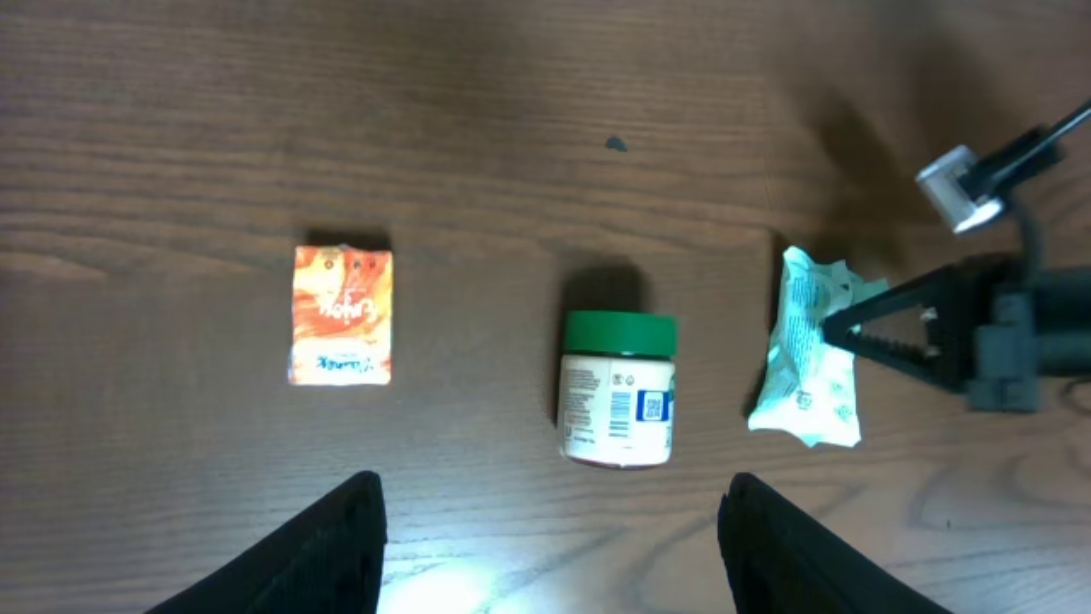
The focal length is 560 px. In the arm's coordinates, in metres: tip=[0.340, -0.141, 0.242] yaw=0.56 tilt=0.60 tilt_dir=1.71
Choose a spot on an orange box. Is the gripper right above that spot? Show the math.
Orange box: at (343, 282)
Where the gripper would land: (434, 396)
Gap right in the image ~ -0.052 m
Gap up in the image ~ 0.063 m
Image right, in the arm's axes = (cos(yaw), sin(yaw)) = (cos(0.56), sin(0.56)) = (0.847, 0.531)
Image up, in the arm's axes = (-sin(yaw), cos(yaw)) = (-0.531, 0.847)
Move = gap right * image right + gap up * image up = -0.052 * (0.847, 0.531) + 0.063 * (-0.531, 0.847) = (-0.077, 0.026) m
Goal = tip + move = (0.340, -0.141) + (-0.077, 0.026) = (0.263, -0.115) m
Length of the move = sqrt((-0.077)**2 + 0.026**2) = 0.081 m
Lined up (within 0.02 m)? 0.081 >= 0.02, so no
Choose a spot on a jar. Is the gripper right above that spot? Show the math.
Jar: at (616, 394)
Where the gripper would land: (434, 396)
Gap right in the image ~ 0.090 m
Gap up in the image ~ 0.005 m
Image right, in the arm's axes = (cos(yaw), sin(yaw)) = (cos(0.56), sin(0.56)) = (0.847, 0.531)
Image up, in the arm's axes = (-sin(yaw), cos(yaw)) = (-0.531, 0.847)
Move = gap right * image right + gap up * image up = 0.090 * (0.847, 0.531) + 0.005 * (-0.531, 0.847) = (0.074, 0.052) m
Goal = tip + move = (0.340, -0.141) + (0.074, 0.052) = (0.414, -0.089) m
Length of the move = sqrt(0.074**2 + 0.052**2) = 0.090 m
Lined up (within 0.02 m)? 0.090 >= 0.02, so no
